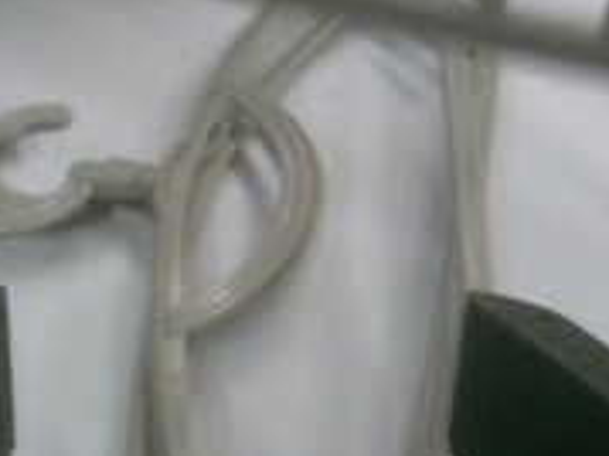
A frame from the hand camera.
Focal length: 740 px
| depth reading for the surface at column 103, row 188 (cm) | 25.8 |
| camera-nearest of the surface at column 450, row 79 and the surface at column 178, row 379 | surface at column 178, row 379 |
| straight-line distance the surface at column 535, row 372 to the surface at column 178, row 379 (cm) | 14.6 |
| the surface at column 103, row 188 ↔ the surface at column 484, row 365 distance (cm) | 18.7 |
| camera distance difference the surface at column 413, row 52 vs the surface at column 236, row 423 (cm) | 14.1 |
